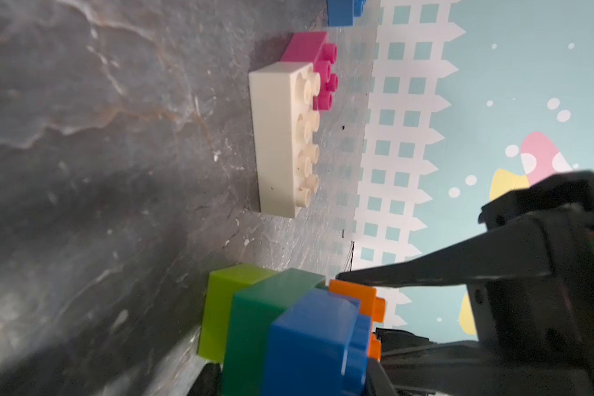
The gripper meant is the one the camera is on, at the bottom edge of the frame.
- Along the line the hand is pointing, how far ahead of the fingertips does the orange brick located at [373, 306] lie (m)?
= 0.041
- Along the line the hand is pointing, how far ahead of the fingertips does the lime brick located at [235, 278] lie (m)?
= 0.030
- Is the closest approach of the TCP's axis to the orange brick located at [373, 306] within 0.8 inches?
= no
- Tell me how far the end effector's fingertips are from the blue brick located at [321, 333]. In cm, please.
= 2.2
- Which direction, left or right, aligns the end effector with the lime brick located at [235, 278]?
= left
